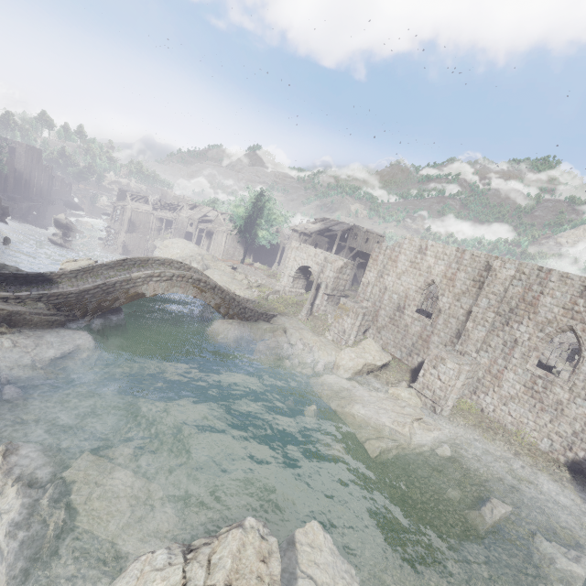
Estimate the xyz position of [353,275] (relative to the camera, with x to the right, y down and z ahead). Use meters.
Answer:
(9.47, -2.78, 45.56)

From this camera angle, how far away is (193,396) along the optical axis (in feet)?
53.4

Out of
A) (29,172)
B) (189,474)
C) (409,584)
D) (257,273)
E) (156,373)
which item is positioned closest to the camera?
(409,584)

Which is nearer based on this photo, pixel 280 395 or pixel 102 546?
pixel 102 546

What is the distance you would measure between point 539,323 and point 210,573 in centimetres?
2029

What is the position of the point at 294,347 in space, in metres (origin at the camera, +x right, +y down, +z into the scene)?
(0.11, 4.39, 23.62)

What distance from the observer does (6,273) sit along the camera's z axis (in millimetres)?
18125

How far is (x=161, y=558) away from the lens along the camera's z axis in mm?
6438

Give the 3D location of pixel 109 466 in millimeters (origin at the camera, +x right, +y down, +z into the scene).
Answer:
(-6510, 6153, 10391)

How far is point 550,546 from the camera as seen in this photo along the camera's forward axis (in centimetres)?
1136

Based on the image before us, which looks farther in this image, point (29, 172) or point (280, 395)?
point (29, 172)

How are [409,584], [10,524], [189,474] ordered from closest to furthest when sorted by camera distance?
[10,524] < [409,584] < [189,474]

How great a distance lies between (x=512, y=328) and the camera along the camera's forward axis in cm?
1838

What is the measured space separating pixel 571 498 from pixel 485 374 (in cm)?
690

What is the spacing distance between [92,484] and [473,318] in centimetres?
2188

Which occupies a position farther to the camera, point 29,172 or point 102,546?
point 29,172

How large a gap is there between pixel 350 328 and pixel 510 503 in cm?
1427

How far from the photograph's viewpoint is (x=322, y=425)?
53.6 feet

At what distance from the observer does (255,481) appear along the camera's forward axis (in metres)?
12.1

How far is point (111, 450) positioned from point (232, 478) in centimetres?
481

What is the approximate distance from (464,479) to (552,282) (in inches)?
480

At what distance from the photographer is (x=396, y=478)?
45.0 ft

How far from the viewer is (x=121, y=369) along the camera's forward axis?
16516mm
